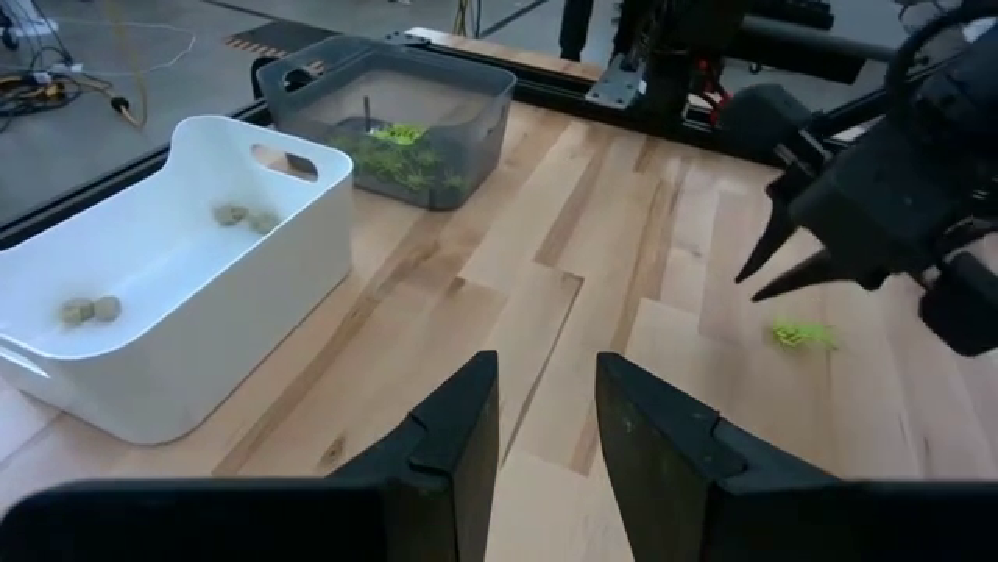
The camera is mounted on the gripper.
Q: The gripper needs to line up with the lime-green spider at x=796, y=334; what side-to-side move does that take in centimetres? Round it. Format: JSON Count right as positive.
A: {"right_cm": 20}
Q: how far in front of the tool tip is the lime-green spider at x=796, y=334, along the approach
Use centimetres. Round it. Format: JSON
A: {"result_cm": 23}
